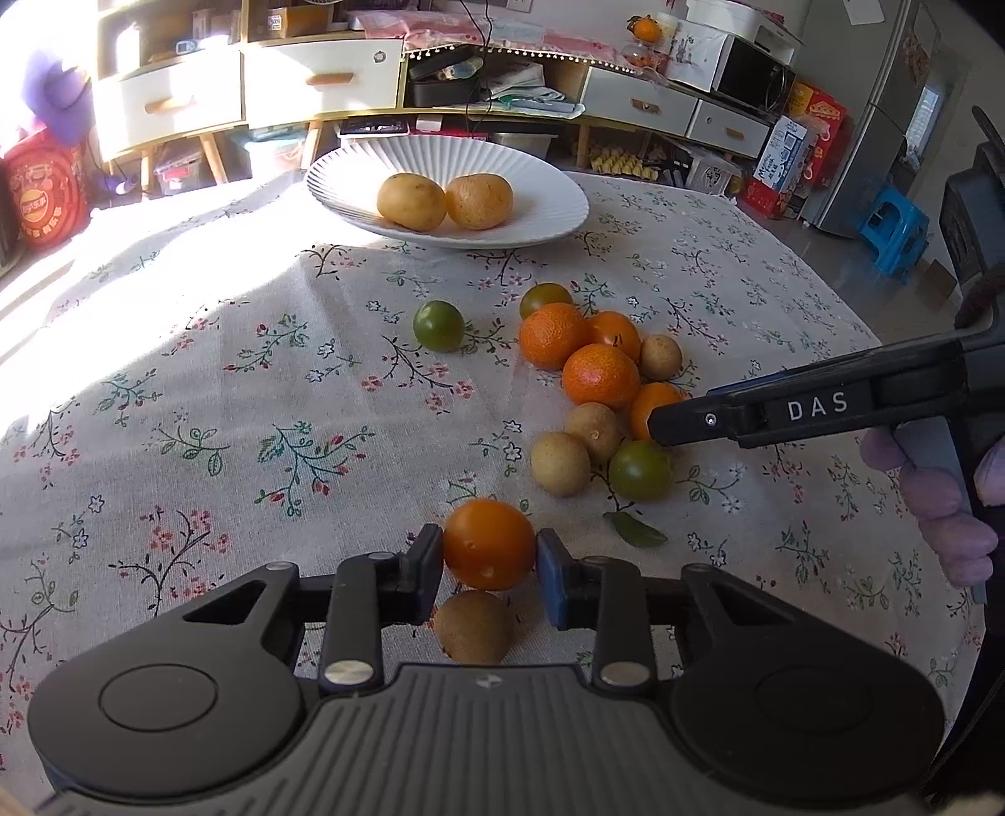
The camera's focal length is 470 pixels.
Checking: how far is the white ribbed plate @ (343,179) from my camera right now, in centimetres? Relative to the camera, the white ribbed plate @ (343,179) sits at a depth of 30.6 cm.
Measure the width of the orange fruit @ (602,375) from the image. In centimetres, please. For the orange fruit @ (602,375), the width is 3.8 cm.
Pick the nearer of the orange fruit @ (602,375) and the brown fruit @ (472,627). Between the orange fruit @ (602,375) and the brown fruit @ (472,627), the one closer to the camera is the brown fruit.
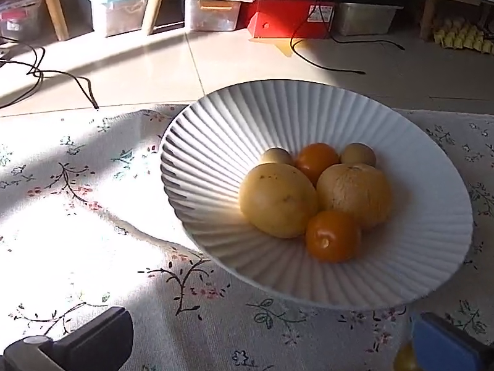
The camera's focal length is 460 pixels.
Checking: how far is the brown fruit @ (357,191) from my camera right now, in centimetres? Relative to the camera, the brown fruit @ (357,191) sits at a depth of 27.6 cm.
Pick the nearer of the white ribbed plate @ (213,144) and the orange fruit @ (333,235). Between the white ribbed plate @ (213,144) and the orange fruit @ (333,235), the one closer to the camera is the orange fruit.
